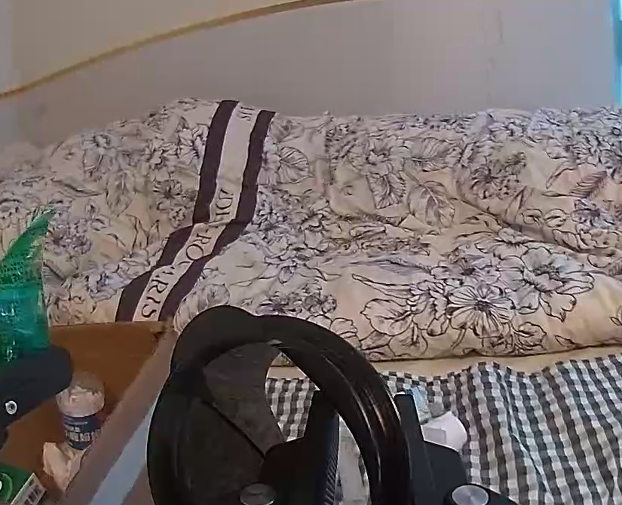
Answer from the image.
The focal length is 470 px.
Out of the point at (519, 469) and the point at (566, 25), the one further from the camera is the point at (566, 25).
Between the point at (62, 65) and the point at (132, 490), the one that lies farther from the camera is the point at (62, 65).
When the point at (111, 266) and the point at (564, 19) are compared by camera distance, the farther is the point at (564, 19).
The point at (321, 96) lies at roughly 130.1cm from the camera.
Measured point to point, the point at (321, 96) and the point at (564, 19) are 73.6cm apart.
